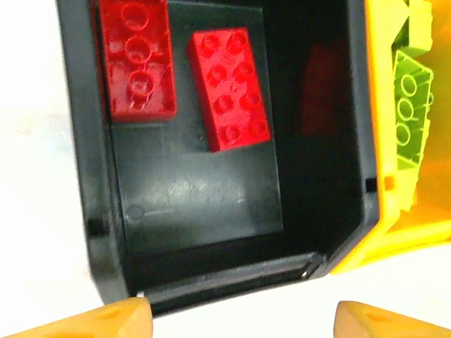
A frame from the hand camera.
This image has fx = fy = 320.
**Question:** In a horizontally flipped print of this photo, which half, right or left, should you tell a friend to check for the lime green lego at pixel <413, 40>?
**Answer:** left

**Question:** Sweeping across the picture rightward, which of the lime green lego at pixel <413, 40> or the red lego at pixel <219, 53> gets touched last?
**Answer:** the lime green lego

